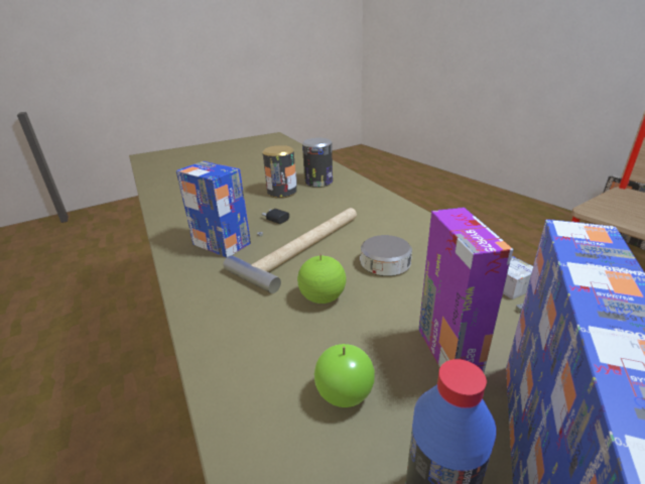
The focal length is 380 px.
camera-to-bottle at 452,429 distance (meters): 0.258
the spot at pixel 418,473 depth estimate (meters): 0.291
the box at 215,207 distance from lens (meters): 0.650
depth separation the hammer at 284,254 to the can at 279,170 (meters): 0.233
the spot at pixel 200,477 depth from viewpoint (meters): 1.143
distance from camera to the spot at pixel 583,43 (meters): 2.270
